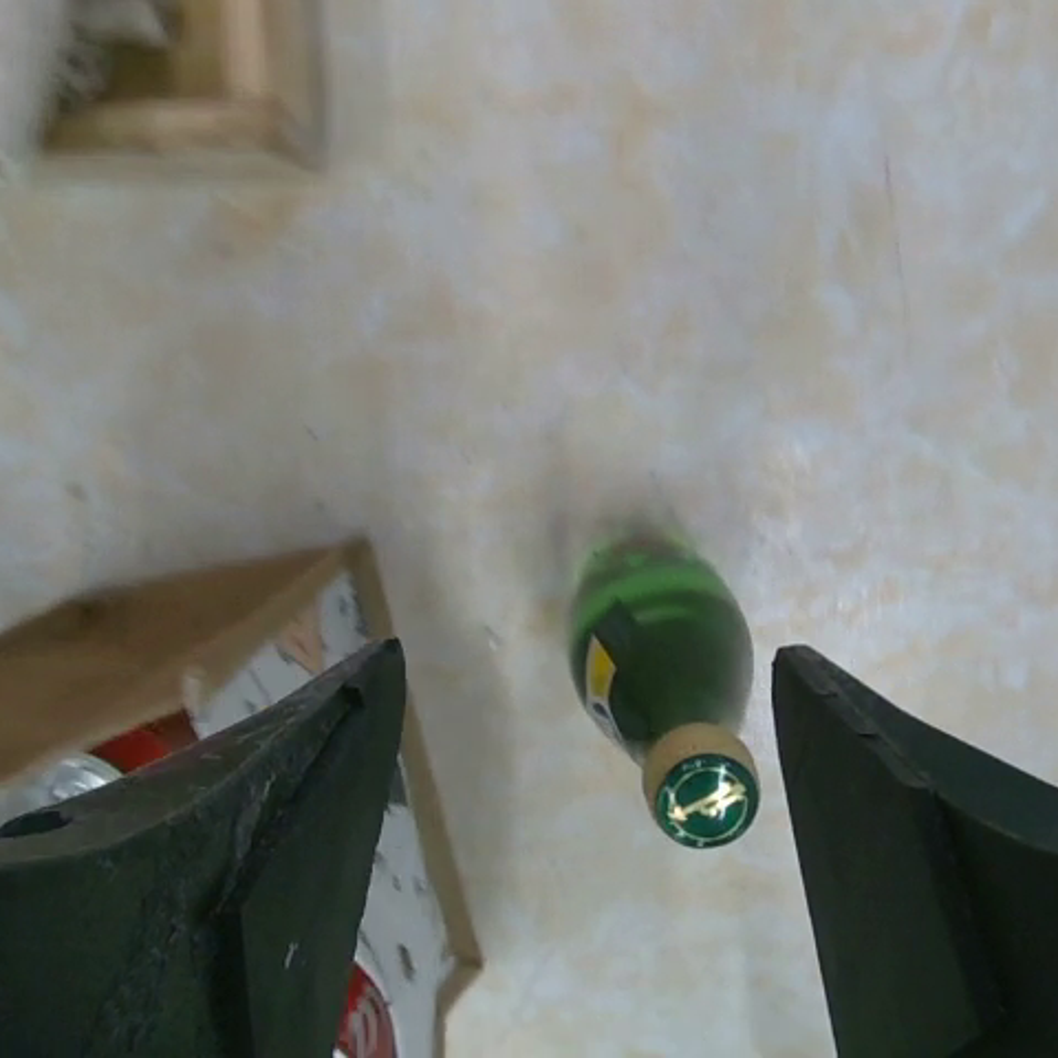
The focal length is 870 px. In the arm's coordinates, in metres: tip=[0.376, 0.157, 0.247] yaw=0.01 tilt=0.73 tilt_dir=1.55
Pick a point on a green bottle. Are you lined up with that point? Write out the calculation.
Green bottle: at (660, 638)
Spot straight below the gripper: (583, 508)
Offset right in the picture ≈ 0.023 m
Offset up in the picture ≈ -0.027 m
Picture right, in the arm's axes = (cos(yaw), sin(yaw)) = (cos(0.01), sin(0.01)) = (1.000, 0.010)
Picture up, in the arm's axes = (-sin(yaw), cos(yaw)) = (-0.010, 1.000)
Move = offset right · picture right + offset up · picture up = 0.023 · (1.000, 0.010) + (-0.027) · (-0.010, 1.000) = (0.023, -0.027) m
Target = tip + move = (0.376, 0.157) + (0.023, -0.027) = (0.399, 0.130) m
Length of the move = √(0.023² + (-0.027)²) = 0.035 m
Lined up (within 0.02 m)? 0.035 ≥ 0.02, so no
